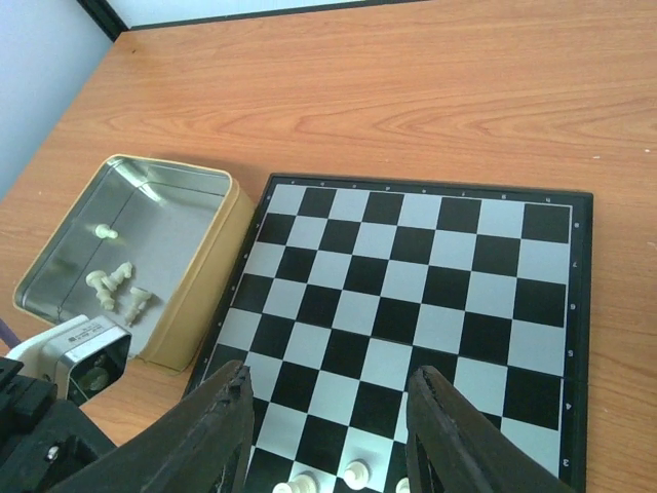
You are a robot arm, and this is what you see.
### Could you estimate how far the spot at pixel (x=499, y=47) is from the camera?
41.6 cm

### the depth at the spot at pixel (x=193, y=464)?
6.0 cm

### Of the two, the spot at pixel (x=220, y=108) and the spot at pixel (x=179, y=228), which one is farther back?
The spot at pixel (x=220, y=108)

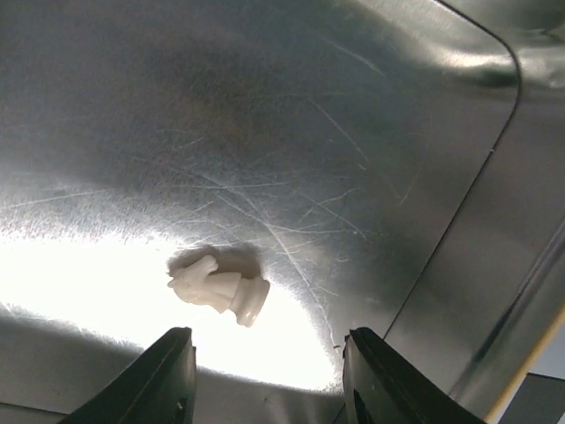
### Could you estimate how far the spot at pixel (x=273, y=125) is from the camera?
12.3 cm

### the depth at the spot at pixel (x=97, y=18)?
10.4 cm

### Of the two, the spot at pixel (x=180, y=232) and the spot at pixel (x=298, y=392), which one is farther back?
The spot at pixel (x=298, y=392)

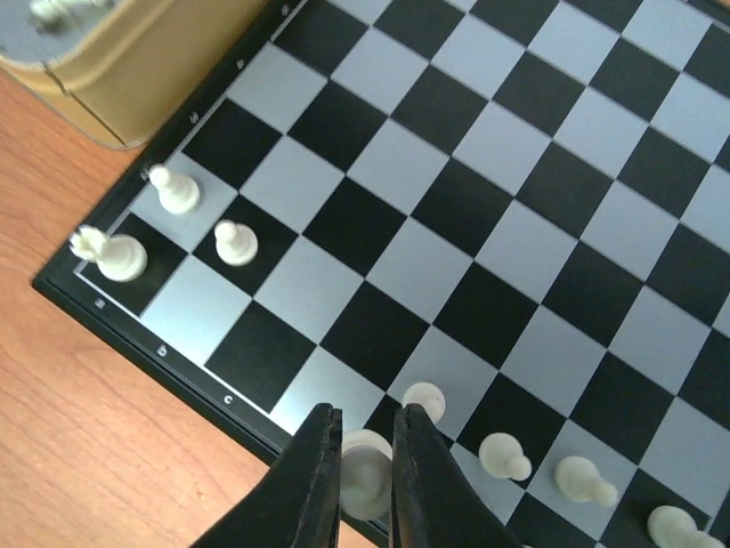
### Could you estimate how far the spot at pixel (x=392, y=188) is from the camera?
18.5 cm

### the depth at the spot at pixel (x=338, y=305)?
17.5 cm

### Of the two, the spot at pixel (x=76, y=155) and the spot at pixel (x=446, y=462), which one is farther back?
The spot at pixel (x=76, y=155)

